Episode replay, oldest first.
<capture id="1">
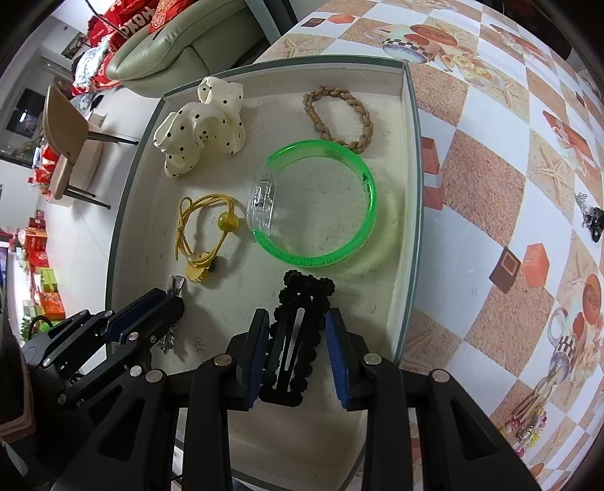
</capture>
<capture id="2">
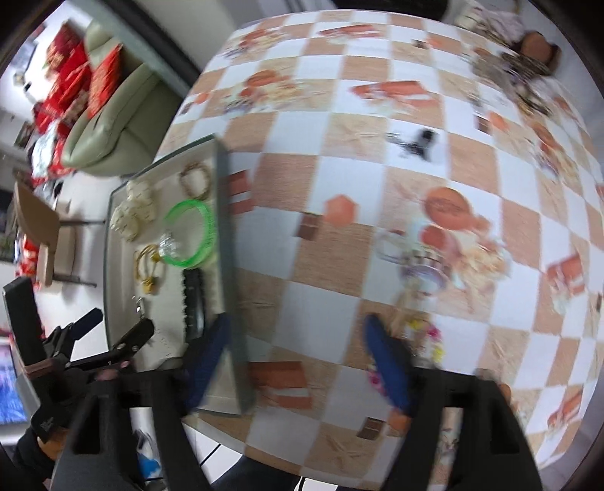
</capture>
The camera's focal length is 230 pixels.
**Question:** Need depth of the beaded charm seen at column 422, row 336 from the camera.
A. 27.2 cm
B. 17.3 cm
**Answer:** B. 17.3 cm

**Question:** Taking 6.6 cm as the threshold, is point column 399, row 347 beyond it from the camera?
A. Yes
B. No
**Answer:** A. Yes

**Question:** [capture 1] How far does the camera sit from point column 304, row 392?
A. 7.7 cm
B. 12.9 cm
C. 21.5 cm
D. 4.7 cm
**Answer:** B. 12.9 cm

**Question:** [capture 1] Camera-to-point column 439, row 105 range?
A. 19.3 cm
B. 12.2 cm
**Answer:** B. 12.2 cm

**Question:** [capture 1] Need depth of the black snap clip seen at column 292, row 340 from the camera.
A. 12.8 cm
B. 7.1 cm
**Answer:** A. 12.8 cm

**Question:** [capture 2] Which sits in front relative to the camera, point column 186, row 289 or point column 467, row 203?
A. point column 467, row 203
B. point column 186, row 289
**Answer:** A. point column 467, row 203

